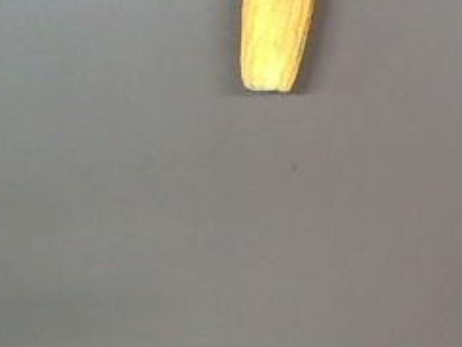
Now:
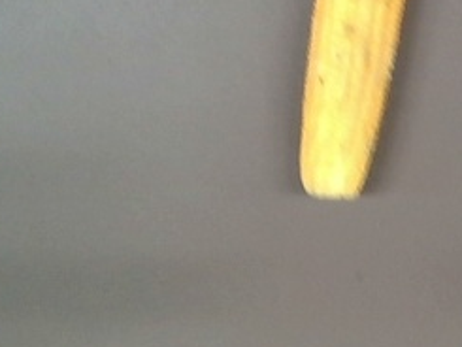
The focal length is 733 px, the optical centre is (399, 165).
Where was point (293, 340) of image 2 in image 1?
[237, 227]
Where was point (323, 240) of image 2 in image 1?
[262, 135]
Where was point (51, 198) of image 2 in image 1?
[16, 103]
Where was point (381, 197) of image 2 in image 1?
[312, 95]
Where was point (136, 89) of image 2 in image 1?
[93, 2]
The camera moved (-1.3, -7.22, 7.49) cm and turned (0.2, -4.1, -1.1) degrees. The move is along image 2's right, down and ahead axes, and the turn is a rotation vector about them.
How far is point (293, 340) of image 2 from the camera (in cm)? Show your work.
Match in image 1: (237, 227)
Lens distortion: small
Without the rotation = (237, 227) rotated by (-0.2, 4.1, 1.1) degrees = (290, 226)
Parallax in y = 226 − 340 = -114 px
Pixels from centre = 226 − 165 = 61 px
Depth = (focal length × move down − pixels from centre × move ahead) / parallax = (733 × (-7.22) − 61 × 7.49) / (-114) = (-5292.26 − 456.89) / (-114) = -5749.15 / (-114) = 50.4 cm
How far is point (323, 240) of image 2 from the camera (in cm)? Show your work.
Match in image 1: (262, 135)
Lens distortion: small
Without the rotation = (262, 135) rotated by (-0.2, 4.1, 1.1) degrees = (316, 136)
Parallax in y = 136 − 240 = -104 px
Pixels from centre = 136 − 165 = -29 px
Depth = (focal length × move down − pixels from centre × move ahead) / parallax = (733 × (-7.22) − (-29) × 7.49) / (-104) = (-5292.26 − (-217.21)) / (-104) = -5075.05 / (-104) = 48.8 cm
